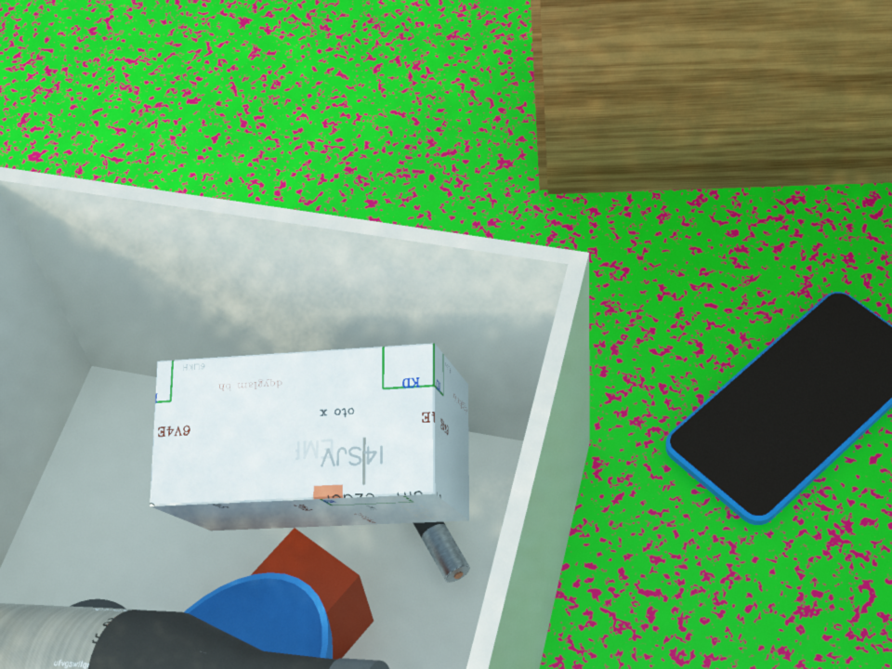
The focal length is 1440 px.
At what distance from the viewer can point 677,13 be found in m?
0.76

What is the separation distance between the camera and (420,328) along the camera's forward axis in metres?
0.72

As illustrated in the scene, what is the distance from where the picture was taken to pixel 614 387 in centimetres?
80.2

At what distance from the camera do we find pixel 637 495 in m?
0.76

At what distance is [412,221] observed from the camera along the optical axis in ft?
2.89

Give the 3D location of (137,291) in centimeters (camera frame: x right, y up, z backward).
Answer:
(-16.2, 2.3, -75.4)

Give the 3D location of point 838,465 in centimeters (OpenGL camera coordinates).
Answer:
(20.8, -7.0, -76.3)

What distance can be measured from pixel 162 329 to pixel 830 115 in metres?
0.40

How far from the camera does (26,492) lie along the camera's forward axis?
783 mm

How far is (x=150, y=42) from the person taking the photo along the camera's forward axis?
99.0cm

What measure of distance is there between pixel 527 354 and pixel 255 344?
6.03 inches

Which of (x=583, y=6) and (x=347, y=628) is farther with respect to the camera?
(x=583, y=6)

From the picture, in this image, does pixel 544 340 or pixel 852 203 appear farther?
pixel 852 203

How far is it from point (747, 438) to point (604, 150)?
0.641 feet

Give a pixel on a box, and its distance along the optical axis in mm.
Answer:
(312, 439), 635 mm

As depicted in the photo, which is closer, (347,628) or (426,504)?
(426,504)

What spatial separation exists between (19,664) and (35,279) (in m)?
0.24

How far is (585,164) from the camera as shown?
2.825 ft
